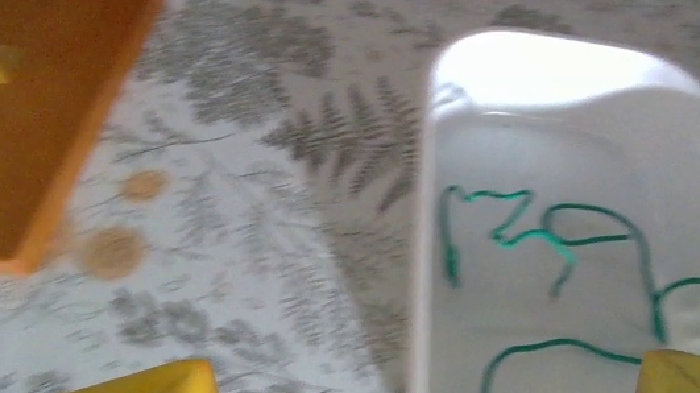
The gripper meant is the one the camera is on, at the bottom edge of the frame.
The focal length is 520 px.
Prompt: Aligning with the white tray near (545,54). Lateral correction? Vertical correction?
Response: 7 centimeters to the right and 2 centimeters up.

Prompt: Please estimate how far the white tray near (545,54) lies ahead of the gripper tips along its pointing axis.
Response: Around 22 centimeters to go.

